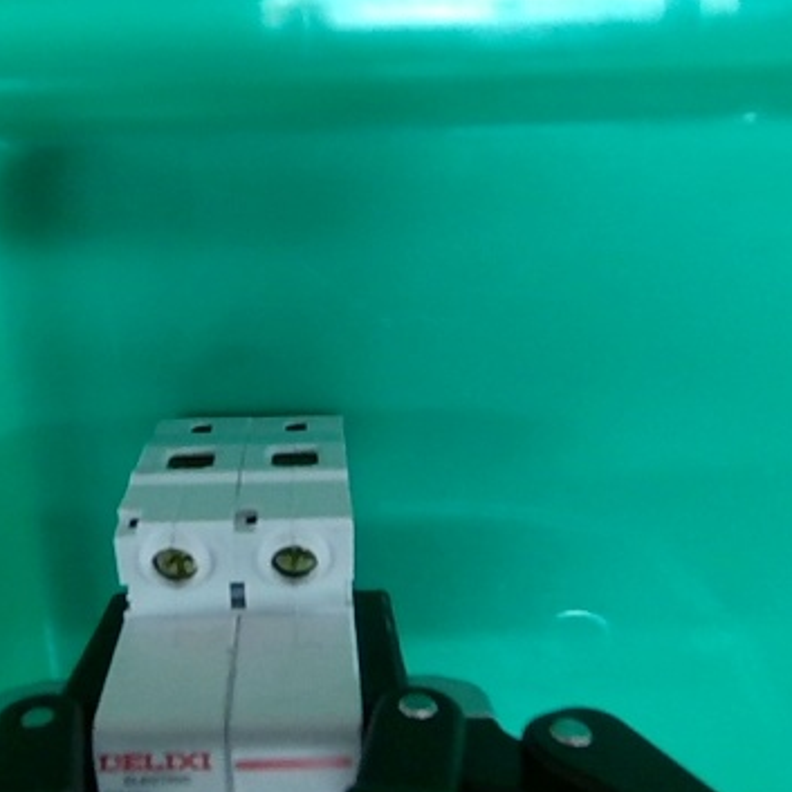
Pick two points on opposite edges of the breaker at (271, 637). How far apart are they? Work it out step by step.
Physical size ≈ 3.6 cm
Endpoints: (120, 637), (355, 637)
Apparent size = 355 − 120 = 235 px
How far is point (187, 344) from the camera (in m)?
0.17
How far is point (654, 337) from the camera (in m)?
0.16
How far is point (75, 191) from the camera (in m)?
0.16
